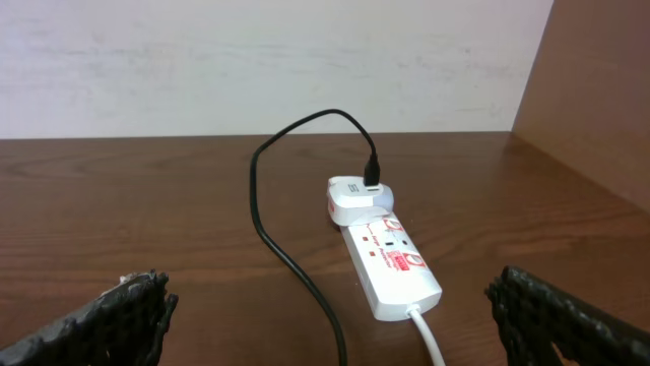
Suppose the socket seen at 391,259 stays put and the gripper edges left from the camera's view. Does the gap between them shrink?
A. yes
B. no
Answer: B. no
Viewing this photo on a small screen that starts at the top and scrolls down, which of the socket seen at 391,259 or the white adapter seen at 355,197 comes into view last?
A. the socket
B. the white adapter
Answer: A. the socket
